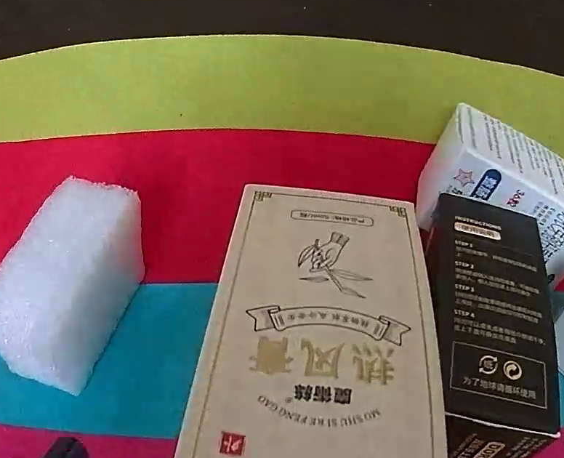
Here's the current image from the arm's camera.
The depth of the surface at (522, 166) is 14.2 cm.
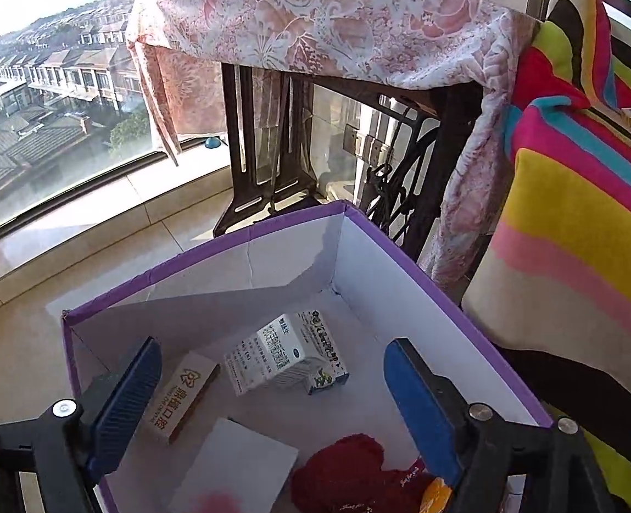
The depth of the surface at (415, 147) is 51.2 cm.
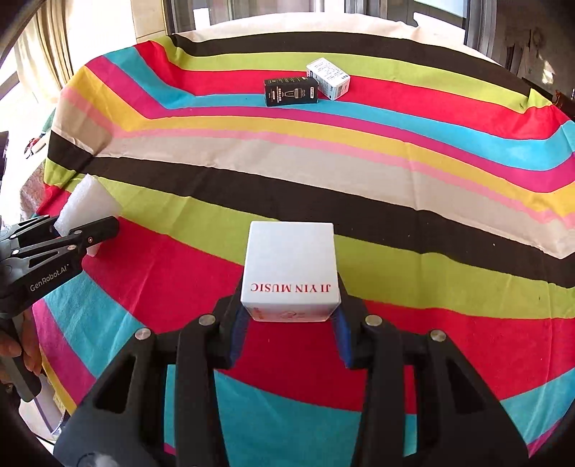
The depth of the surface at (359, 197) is 17.7 cm.
